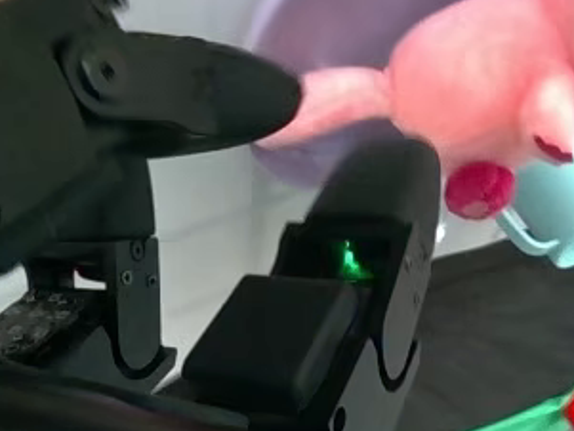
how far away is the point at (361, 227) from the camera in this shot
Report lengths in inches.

5.1

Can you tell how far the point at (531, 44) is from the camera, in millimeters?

316

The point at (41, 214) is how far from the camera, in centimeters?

8.5

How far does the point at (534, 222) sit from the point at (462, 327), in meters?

0.534

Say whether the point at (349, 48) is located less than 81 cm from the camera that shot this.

Yes.

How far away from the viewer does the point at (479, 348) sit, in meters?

1.024

